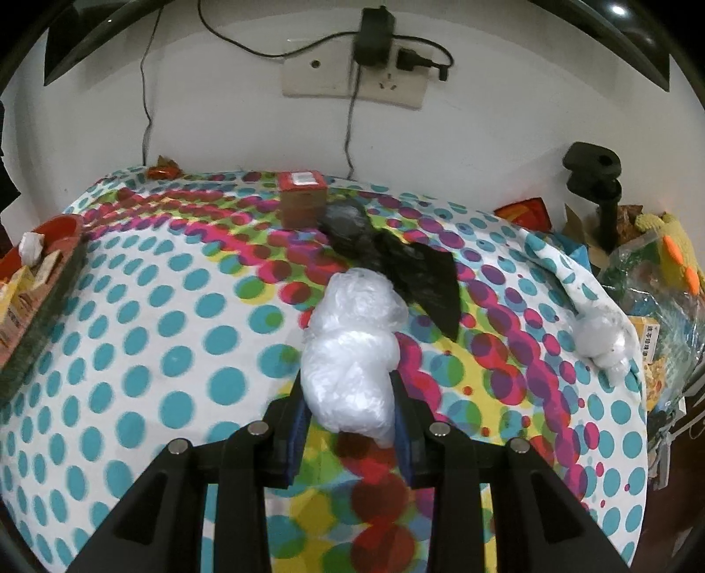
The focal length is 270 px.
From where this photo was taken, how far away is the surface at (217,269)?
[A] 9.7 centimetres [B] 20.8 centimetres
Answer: B
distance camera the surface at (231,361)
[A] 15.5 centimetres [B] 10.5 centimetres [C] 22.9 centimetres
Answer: A
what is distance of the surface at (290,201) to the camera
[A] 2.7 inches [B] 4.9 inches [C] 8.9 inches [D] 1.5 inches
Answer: C
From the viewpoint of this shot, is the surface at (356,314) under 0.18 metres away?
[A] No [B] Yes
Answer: B
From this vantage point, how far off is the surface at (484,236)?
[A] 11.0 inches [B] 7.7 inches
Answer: A
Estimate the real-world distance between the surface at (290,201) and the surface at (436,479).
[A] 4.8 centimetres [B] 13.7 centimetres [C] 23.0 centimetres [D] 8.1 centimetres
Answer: C
